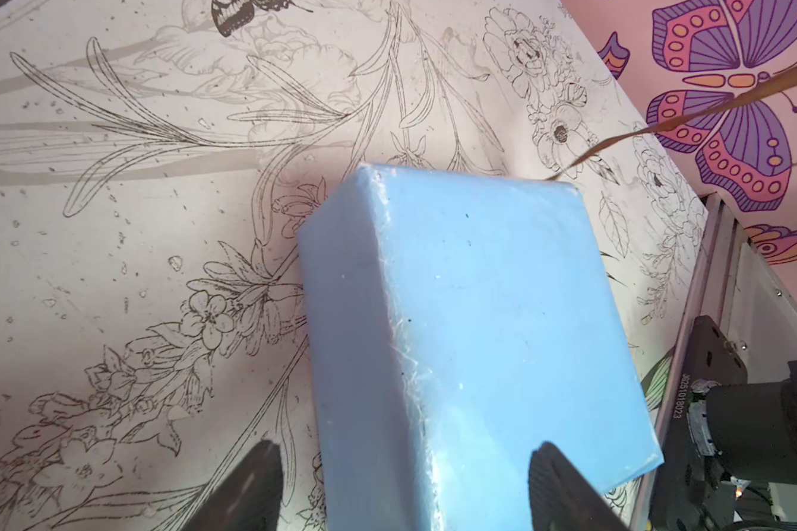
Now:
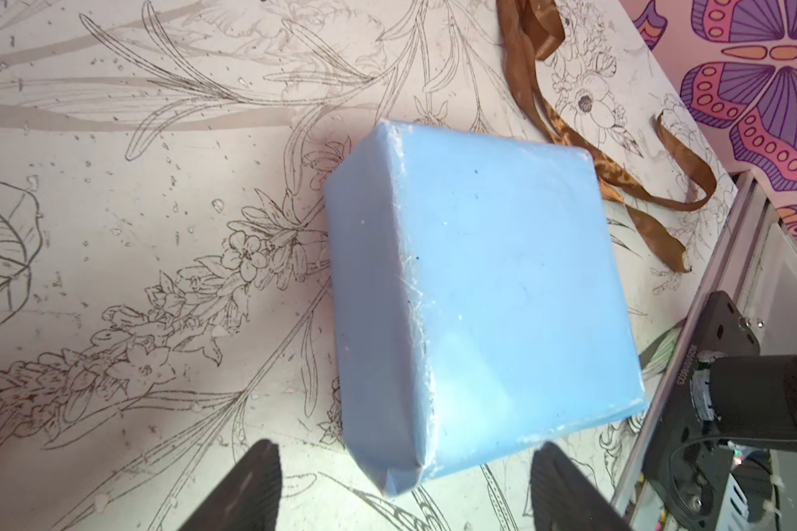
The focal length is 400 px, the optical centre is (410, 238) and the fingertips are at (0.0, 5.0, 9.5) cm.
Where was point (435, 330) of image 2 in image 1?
[434, 404]
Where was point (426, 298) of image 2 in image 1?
[422, 367]
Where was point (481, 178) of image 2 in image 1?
[473, 222]
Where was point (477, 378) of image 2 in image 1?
[483, 453]
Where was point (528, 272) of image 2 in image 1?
[529, 322]
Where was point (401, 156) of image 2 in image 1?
[385, 204]
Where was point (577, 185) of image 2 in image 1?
[570, 222]
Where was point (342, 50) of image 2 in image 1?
[313, 86]
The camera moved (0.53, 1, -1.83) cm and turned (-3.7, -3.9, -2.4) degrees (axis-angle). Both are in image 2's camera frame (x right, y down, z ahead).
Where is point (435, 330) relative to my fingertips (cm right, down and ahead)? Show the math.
Same point in image 1: (434, 404)
Lens distortion: small
Without the rotation = (434, 404) rotated by (3.7, 3.9, 2.4) degrees = (454, 377)
Shift in y = 377 - 330 = 47 px
Pixels from centre = 377 - 238 = 139 px
Depth = (focal length × move down - pixels from centre × move ahead) / shift = (400 × 1 - 139 × (-1.83)) / 47 = (400 - (-254.37)) / 47 = 654.37 / 47 = 13.9 cm
Right of the camera ≈ 0.9 cm
Down from the camera ≈ 3.0 cm
Offset = (right, down, depth) - fingertips = (0.9, 3.0, 13.9) - (0.0, 5.0, 9.5) = (0.9, -2.0, 4.4) cm
Would closing now pinch that exact spot? no
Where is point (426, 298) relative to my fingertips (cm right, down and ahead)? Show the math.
Same point in image 1: (422, 367)
Lens distortion: small
Without the rotation = (422, 367) rotated by (3.7, 3.9, 2.4) degrees = (444, 340)
Shift in y = 340 - 298 = 42 px
Pixels from centre = 340 - 238 = 102 px
Depth = (focal length × move down - pixels from centre × move ahead) / shift = (400 × 1 - 102 × (-1.83)) / 42 = (400 - (-186.66)) / 42 = 586.66 / 42 = 14.0 cm
Right of the camera = (x - centre x) × depth / focal length = (426 - 410) × 14.0 / 400 = 0.6 cm
Down from the camera = (y - centre y) × depth / focal length = (298 - 238) × 14.0 / 400 = 2.1 cm
Offset = (right, down, depth) - fingertips = (0.6, 2.1, 14.0) - (0.0, 5.0, 9.5) = (0.6, -2.9, 4.5) cm
Would closing now pinch that exact spot? no
